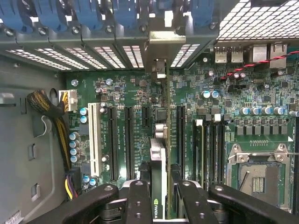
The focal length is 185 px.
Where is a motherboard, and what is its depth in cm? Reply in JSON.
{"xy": [126, 94], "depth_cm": 22.0}
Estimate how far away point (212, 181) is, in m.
0.22
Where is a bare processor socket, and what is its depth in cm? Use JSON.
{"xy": [259, 177], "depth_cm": 22.3}
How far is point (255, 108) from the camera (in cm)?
21.0
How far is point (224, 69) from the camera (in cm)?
21.5
